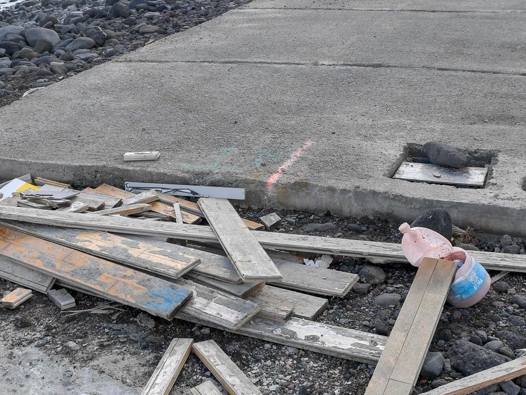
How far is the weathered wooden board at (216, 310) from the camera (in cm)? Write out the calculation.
Endpoints: (184, 284), (258, 308)
Actual size ≈ 31.8 cm
Size in pixels = √((258 − 184)² + (308 − 284)²) = 78 px
Focal length ≈ 810 px
Distance = focal length × actual size / size in pixels = 810 × 31.8 / 78 = 330.2 cm
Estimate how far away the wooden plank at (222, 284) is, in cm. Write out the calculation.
Endpoints: (183, 275), (258, 290)
Actual size ≈ 32.2 cm
Size in pixels = √((258 − 183)² + (290 − 275)²) = 76 px
Distance = focal length × actual size / size in pixels = 810 × 32.2 / 76 = 343.2 cm
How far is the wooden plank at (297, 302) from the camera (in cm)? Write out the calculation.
Endpoints: (257, 292), (324, 308)
Actual size ≈ 28.8 cm
Size in pixels = √((324 − 257)² + (308 − 292)²) = 69 px
Distance = focal length × actual size / size in pixels = 810 × 28.8 / 69 = 338.1 cm
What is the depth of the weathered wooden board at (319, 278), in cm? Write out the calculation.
Endpoints: (271, 258), (357, 279)
Actual size ≈ 39.1 cm
Size in pixels = √((357 − 271)² + (279 − 258)²) = 89 px
Distance = focal length × actual size / size in pixels = 810 × 39.1 / 89 = 355.9 cm
